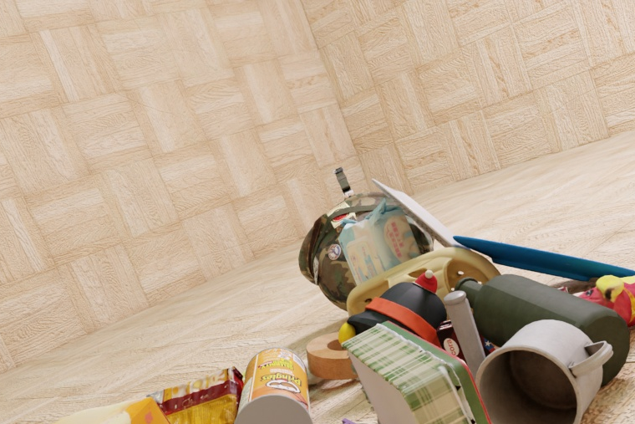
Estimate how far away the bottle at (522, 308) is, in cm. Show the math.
Endpoints: (457, 286), (628, 351)
True size ≈ 17.1 cm
Apparent size = sqrt((628 - 457)^2 + (351 - 286)^2) = 183 px
Focal length ≈ 770 px
Distance from the camera = focal length * true size / apparent size = 770 * 17.1 / 183 = 72.0 cm
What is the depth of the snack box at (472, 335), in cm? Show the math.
Endpoints: (469, 368), (547, 329)
True size ≈ 9.2 cm
Apparent size = sqrt((547 - 469)^2 + (368 - 329)^2) = 87 px
Distance from the camera = focal length * true size / apparent size = 770 * 9.2 / 87 = 81.4 cm
